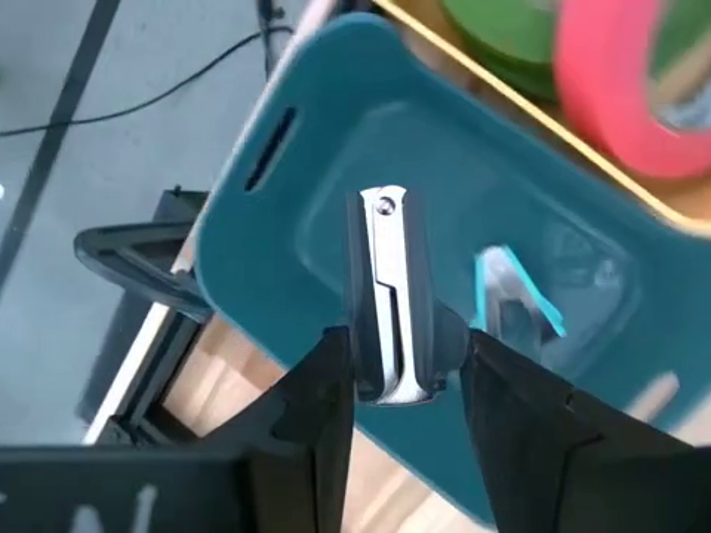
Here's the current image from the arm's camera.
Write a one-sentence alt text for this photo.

A dark gripper holds a small silver-and-dark tool above an open bin, with colourful rolls in a neighbouring container.

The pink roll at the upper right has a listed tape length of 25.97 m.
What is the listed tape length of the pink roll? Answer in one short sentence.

The pink roll's listed tape length is 25.97 m.

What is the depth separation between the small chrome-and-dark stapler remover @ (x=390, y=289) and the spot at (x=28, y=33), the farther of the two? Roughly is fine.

Around 47 inches.

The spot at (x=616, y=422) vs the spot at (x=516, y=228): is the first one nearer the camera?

Yes.

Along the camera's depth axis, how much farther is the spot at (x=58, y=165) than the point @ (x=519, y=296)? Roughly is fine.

Around 43 inches.

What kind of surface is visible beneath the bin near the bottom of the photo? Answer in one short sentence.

It is a light surface with a wood-grain look.

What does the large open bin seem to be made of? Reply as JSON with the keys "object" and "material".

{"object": "bin", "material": "plastic"}

